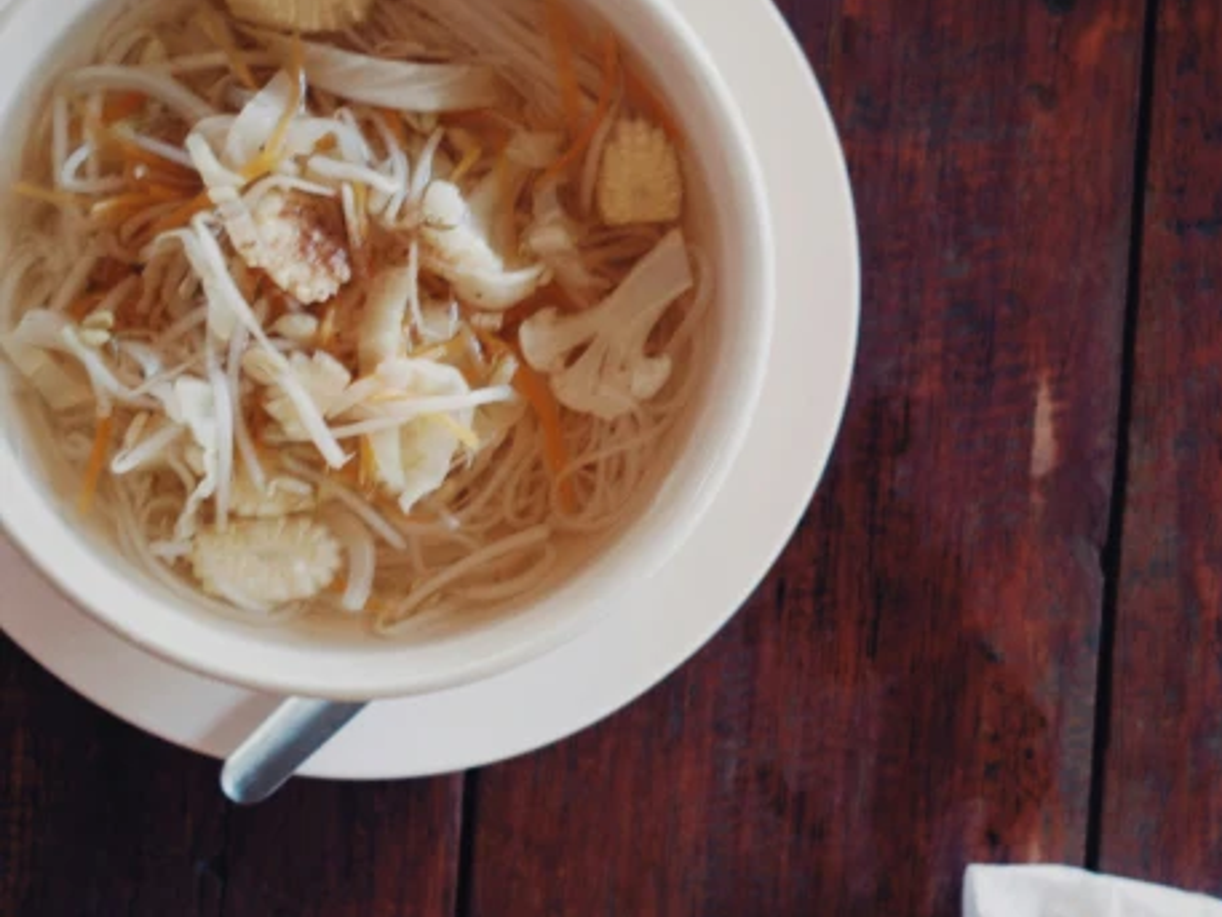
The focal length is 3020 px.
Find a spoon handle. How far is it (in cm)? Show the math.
Position in the image: (282, 747)
Opposite edges: (223, 792), (362, 704)
Size in pixels = √((362 − 223)² + (792 − 704)²) = 165 px
Physical size ≈ 3.2 cm
Distance from the camera = focal length × physical size ÷ size in pixels = 3020 × 3.2 ÷ 165 = 58.6 cm
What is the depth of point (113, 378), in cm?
55.2
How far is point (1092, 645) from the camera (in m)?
0.66
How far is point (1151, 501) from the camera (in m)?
0.66
